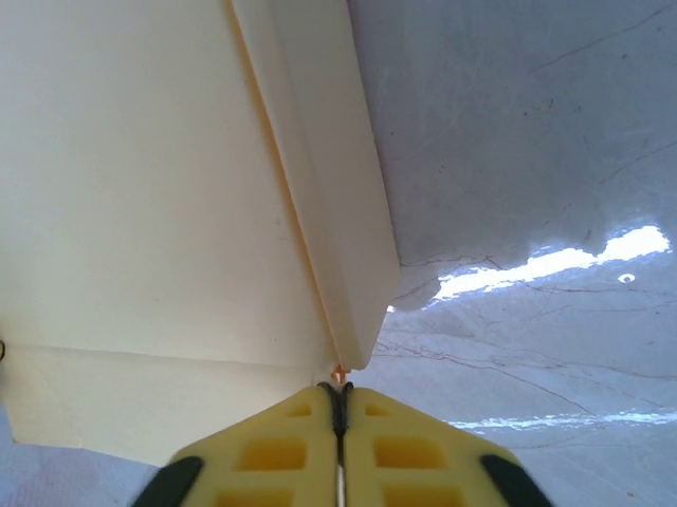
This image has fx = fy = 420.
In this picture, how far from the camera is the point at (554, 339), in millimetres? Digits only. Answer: 113
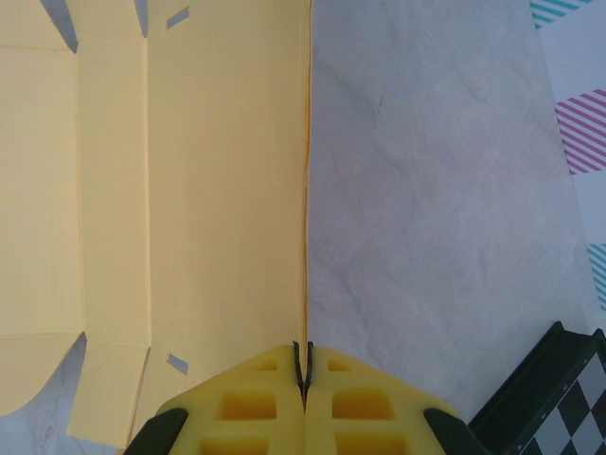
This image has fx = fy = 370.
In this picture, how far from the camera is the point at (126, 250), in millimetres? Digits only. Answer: 179
